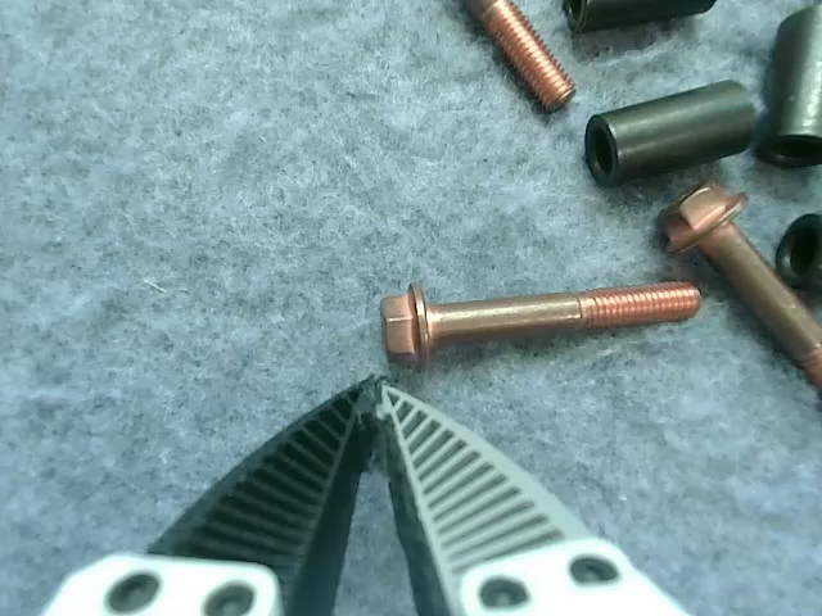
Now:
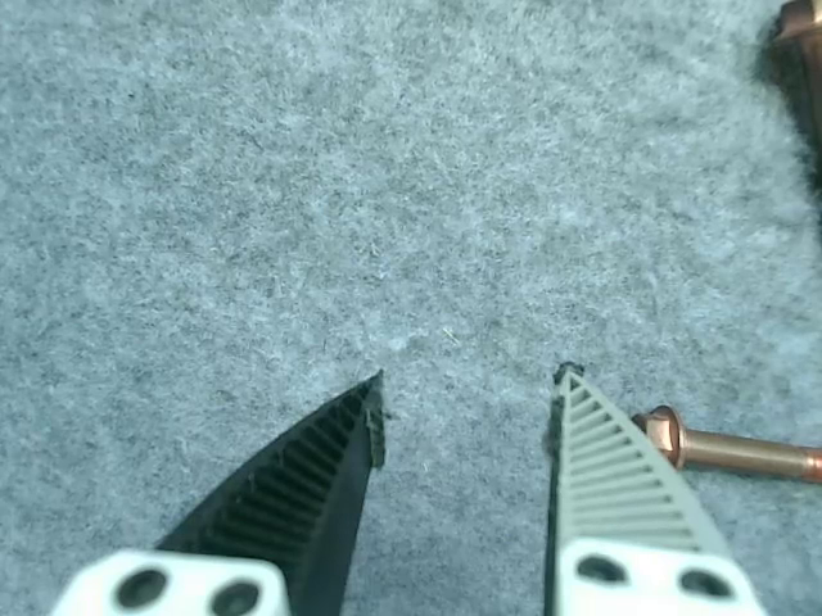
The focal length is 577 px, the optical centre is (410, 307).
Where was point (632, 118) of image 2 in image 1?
[280, 21]
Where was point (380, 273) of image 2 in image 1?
[58, 237]
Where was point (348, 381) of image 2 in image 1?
[44, 375]
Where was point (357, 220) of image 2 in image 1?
[25, 190]
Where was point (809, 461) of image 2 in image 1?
[590, 301]
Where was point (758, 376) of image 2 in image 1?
[506, 234]
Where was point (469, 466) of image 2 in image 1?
[218, 441]
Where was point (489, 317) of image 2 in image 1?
[194, 253]
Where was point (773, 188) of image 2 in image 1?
[442, 49]
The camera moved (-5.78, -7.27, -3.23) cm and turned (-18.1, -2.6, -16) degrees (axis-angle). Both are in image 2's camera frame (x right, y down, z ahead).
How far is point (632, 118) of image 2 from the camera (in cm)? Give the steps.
Match in image 1: (280, 21)
Lens distortion: small
Corrected for the turn = (280, 21) rotated by (18.1, 2.6, 16) degrees = (411, -285)
Shift in y = -285 - 118 = -403 px
Pixels from centre = -285 - 307 = -592 px
Depth = (focal length × move down - pixels from centre × move ahead) / shift = (577 × (-7.27) - (-592) × (-3.23)) / (-403) = (-4194.79 - 1912.16) / (-403) = -6106.95 / (-403) = 15.2 cm
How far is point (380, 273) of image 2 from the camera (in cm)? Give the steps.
Match in image 1: (58, 237)
Lens distortion: small
Corrected for the turn = (58, 237) rotated by (18.1, 2.6, 16) degrees = (115, -60)
Shift in y = -60 - 273 = -333 px
Pixels from centre = -60 - 307 = -367 px
Depth = (focal length × move down - pixels from centre × move ahead) / shift = (577 × (-7.27) - (-367) × (-3.23)) / (-333) = (-4194.79 - 1185.41) / (-333) = -5380.2 / (-333) = 16.2 cm
